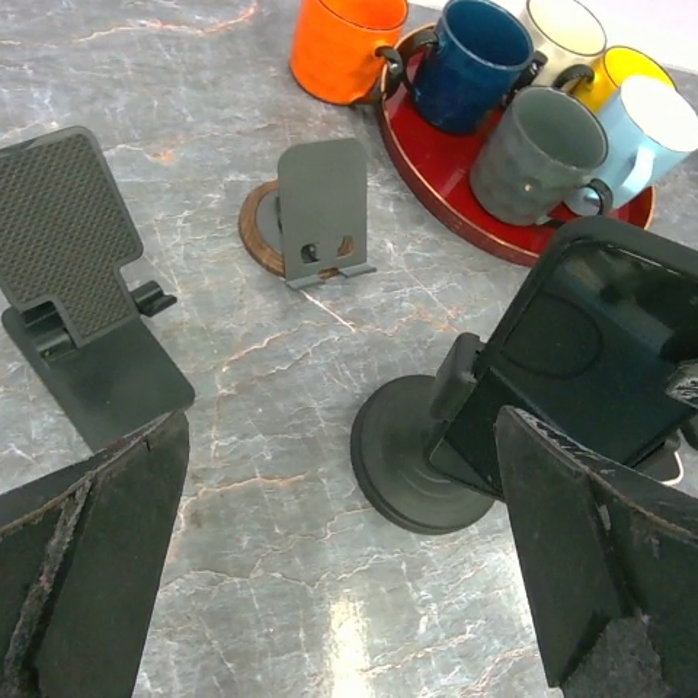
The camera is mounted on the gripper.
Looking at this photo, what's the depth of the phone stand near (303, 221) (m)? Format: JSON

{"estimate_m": 0.395}

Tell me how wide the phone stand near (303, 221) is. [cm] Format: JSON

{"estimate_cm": 9.7}

